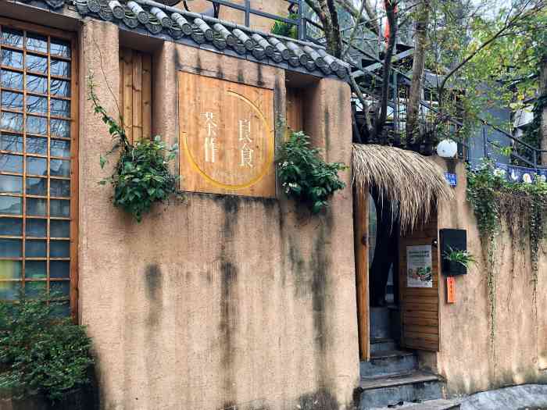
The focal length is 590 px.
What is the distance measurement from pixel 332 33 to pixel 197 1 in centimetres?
367

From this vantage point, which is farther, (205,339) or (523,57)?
(523,57)

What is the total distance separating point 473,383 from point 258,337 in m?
4.10

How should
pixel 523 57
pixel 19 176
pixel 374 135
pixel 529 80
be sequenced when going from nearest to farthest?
pixel 19 176, pixel 374 135, pixel 523 57, pixel 529 80

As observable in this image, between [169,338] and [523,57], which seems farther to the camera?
[523,57]

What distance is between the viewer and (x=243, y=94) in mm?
7066

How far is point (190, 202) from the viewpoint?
21.1 feet

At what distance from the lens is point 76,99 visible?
6.08m

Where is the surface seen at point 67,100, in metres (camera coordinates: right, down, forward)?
(-2.11, -1.08, 6.06)

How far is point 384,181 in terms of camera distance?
7.90 metres

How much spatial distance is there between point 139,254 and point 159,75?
1981 mm

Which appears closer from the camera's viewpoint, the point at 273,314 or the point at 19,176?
the point at 19,176

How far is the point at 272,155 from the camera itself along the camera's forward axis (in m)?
7.26

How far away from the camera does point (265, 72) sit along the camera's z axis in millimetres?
7254

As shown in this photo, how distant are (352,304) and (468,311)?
2.46 meters

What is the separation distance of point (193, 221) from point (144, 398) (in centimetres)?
189

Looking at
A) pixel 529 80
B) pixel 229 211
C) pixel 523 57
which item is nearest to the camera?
pixel 229 211

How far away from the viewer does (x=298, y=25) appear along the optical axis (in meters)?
8.27

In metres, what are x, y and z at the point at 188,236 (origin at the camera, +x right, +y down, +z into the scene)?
(-0.92, 0.34, 6.39)

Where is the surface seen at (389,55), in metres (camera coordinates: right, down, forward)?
(1.73, -2.22, 8.78)

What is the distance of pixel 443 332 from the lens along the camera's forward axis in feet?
28.5

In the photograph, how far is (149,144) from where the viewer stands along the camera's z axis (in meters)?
6.01

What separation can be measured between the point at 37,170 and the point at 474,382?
7.02 metres
